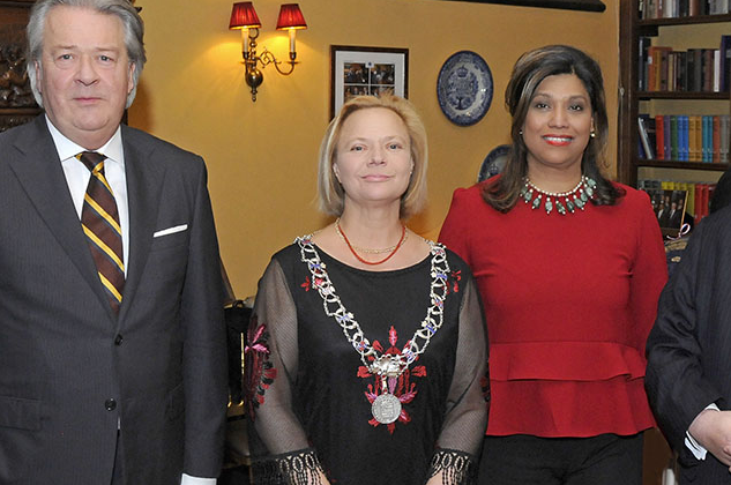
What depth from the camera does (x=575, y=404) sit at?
2369 mm

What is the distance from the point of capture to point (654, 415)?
7.83 ft

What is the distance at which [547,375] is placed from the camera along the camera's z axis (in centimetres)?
238

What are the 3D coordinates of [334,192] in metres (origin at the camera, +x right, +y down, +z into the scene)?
(-0.07, -0.11, 2.36)

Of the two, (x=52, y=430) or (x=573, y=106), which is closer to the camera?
(x=52, y=430)

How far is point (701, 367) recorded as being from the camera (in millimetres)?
2172

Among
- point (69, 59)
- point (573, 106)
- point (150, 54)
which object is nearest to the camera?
point (69, 59)

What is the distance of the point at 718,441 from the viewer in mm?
2011

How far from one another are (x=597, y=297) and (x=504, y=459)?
1.41 ft

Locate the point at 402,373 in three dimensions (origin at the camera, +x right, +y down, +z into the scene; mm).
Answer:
(78, 276, 2222)

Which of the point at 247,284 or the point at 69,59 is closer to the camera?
the point at 69,59

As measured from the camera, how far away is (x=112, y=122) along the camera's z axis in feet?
7.04

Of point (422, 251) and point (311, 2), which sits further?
point (311, 2)

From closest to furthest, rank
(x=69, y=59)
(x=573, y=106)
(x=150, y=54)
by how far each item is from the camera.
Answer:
1. (x=69, y=59)
2. (x=573, y=106)
3. (x=150, y=54)

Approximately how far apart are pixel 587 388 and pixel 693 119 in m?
5.10

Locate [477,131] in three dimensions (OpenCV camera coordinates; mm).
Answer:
(701, -698, 6586)

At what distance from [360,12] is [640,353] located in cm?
389

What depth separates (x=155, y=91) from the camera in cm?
523

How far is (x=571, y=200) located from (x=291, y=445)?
34.6 inches

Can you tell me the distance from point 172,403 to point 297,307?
0.32 meters

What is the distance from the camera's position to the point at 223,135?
18.0 feet

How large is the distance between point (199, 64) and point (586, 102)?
324 centimetres

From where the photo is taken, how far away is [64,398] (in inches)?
81.9
